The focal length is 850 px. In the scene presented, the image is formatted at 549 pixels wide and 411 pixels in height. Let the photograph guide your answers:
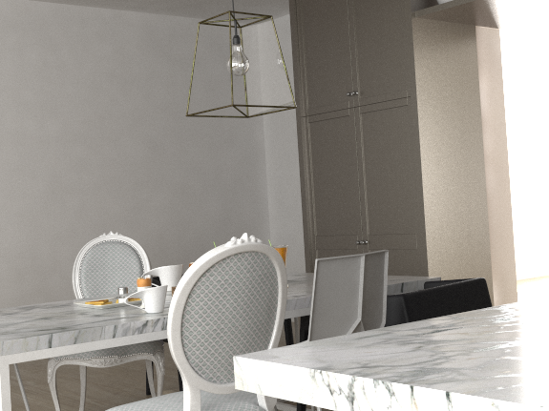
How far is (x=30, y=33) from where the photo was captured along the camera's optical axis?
555cm

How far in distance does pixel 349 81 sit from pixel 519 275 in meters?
4.38

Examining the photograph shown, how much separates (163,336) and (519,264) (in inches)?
274

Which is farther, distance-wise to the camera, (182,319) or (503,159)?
(503,159)

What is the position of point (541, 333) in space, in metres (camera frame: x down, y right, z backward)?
(0.15, 0.31, -1.00)

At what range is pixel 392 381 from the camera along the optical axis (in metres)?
0.77

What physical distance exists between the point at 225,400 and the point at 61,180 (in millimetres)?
3713

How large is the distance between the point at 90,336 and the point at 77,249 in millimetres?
3435

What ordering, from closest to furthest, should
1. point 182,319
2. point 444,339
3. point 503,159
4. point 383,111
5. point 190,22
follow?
point 444,339
point 182,319
point 383,111
point 503,159
point 190,22

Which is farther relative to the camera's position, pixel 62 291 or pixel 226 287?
pixel 62 291

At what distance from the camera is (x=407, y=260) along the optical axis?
5.00 metres

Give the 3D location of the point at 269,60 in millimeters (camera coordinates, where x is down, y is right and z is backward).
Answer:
(-567, -19, -3302)

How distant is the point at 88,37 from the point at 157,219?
1.38 m

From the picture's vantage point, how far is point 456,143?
505cm

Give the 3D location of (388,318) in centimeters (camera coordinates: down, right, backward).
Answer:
(36, 36, -274)

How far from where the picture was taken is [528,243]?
8.97m

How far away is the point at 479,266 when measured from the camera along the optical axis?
5135 millimetres

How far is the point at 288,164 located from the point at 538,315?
5.44 m

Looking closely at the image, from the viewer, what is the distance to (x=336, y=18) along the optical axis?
211 inches

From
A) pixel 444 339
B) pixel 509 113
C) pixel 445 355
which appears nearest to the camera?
pixel 445 355

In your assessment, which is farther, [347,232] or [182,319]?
[347,232]

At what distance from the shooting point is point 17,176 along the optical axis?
5.46m

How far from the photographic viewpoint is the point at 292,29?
18.5 feet
